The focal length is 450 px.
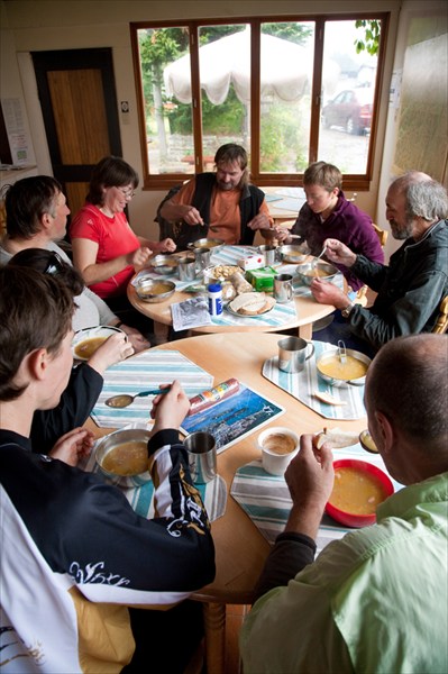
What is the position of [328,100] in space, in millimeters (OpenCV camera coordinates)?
(1187, -2688, 5078)

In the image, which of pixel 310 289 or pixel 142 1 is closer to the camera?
pixel 310 289

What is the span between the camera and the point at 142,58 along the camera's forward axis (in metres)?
5.07

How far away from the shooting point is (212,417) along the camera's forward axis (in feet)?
4.46

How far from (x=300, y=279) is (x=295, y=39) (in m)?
3.78

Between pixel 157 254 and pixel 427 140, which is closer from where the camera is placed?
pixel 157 254

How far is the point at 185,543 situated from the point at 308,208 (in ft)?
8.58

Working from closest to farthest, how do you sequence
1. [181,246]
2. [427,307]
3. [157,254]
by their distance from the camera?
[427,307]
[157,254]
[181,246]

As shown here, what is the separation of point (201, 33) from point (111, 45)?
3.29 feet

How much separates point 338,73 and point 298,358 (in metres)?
4.62

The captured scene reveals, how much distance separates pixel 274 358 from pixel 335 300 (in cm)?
62

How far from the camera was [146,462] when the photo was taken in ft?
3.81

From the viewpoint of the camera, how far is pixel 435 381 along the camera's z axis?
75 cm

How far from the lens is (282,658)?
63 centimetres

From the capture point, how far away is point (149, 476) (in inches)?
43.9

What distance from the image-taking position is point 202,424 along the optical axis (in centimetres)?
133

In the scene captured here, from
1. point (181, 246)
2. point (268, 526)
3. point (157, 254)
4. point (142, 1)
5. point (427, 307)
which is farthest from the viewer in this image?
point (142, 1)

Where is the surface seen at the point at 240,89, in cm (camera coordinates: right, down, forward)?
(19, -283, 510)

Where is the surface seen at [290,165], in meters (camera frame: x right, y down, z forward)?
(0.80, -2.06, 5.36)

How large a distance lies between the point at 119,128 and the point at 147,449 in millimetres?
5072

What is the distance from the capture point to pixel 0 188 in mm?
4551

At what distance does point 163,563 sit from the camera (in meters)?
0.82

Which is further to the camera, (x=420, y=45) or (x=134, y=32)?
(x=134, y=32)
